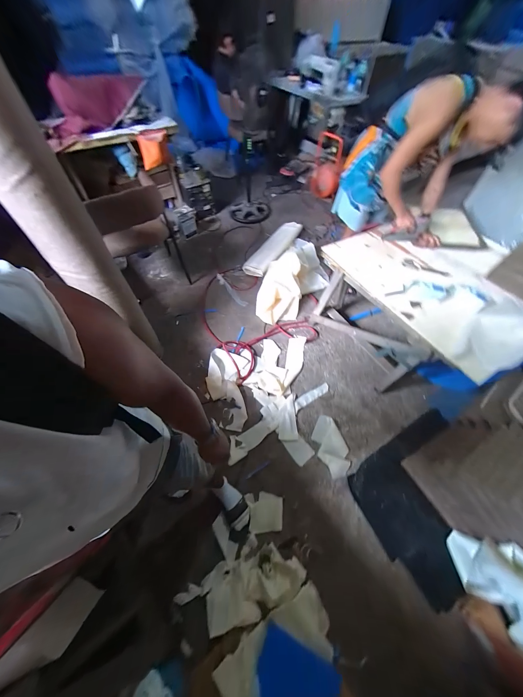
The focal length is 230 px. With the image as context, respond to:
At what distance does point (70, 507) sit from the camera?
257mm

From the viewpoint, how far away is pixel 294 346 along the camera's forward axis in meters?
1.54

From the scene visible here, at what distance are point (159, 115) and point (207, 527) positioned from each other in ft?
8.90

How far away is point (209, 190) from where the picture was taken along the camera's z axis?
217.8 cm

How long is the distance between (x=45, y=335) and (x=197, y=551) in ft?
4.20

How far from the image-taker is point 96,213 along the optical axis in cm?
110.8

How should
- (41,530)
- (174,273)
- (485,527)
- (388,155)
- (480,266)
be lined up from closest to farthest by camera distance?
(41,530), (485,527), (388,155), (480,266), (174,273)

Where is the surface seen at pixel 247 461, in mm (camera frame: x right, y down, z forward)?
(-75, 588, 1179)

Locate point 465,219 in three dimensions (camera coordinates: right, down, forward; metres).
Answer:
(1.193, -0.756, 1.320)

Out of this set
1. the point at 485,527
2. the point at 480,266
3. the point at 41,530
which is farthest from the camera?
the point at 480,266

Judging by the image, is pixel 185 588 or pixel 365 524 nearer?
pixel 185 588

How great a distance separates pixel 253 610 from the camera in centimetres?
87.4

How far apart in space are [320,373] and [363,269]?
0.66m

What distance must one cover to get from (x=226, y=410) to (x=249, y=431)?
0.18 metres

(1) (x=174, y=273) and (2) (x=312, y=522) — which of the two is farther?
(1) (x=174, y=273)

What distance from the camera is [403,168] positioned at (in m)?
1.15

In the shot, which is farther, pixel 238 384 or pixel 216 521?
pixel 238 384

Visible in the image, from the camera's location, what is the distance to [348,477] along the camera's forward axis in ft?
3.72

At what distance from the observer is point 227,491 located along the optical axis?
3.349 feet

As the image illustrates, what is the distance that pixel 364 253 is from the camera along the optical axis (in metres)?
1.25

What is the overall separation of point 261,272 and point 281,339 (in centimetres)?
63.7

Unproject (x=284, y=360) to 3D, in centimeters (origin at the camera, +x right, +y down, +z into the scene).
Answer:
(15.1, 8.0, 147.8)

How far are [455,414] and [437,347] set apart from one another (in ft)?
1.74
